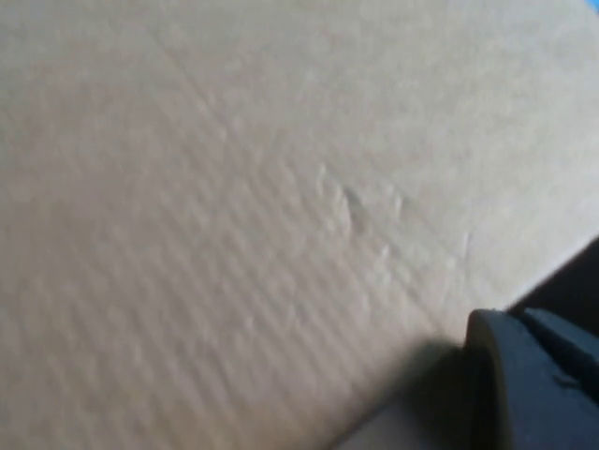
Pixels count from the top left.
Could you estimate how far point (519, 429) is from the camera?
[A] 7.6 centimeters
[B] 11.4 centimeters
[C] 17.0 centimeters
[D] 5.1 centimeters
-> A
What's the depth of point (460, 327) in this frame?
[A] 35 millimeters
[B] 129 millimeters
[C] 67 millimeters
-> B
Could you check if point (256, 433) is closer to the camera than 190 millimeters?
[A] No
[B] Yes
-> B
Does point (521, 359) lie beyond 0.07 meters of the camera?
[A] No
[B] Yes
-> B
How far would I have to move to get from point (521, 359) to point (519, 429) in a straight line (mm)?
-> 20 millimeters
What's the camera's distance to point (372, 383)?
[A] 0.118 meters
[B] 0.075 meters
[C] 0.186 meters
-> A
